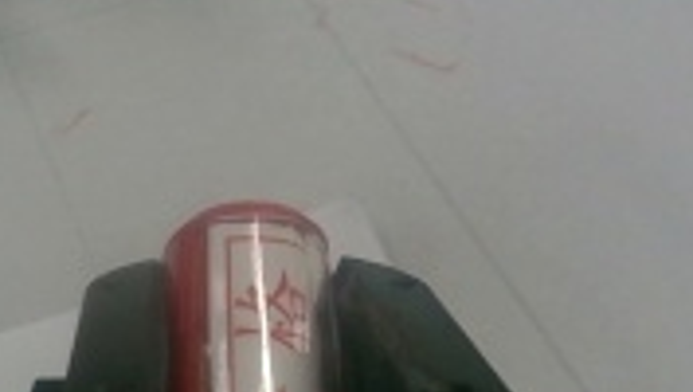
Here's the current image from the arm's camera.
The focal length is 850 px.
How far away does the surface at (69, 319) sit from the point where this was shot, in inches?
roughly 7.6 inches
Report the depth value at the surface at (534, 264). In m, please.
roughly 0.221 metres
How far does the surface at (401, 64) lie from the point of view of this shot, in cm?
roughly 25.8 centimetres
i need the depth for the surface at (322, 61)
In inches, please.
roughly 10.1 inches
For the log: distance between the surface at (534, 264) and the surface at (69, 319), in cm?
roughly 11.4 centimetres
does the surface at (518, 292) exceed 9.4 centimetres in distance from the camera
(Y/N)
Y
